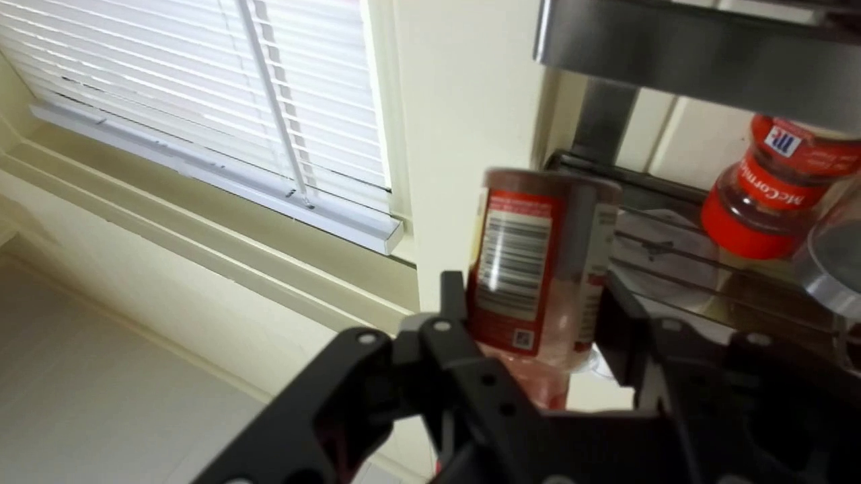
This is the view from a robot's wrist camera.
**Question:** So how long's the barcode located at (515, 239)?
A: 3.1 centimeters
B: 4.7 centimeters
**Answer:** A: 3.1 centimeters

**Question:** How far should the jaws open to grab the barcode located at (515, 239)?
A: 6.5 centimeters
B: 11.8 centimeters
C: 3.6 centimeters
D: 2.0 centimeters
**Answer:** D: 2.0 centimeters

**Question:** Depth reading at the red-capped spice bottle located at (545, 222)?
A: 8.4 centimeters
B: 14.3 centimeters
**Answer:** B: 14.3 centimeters

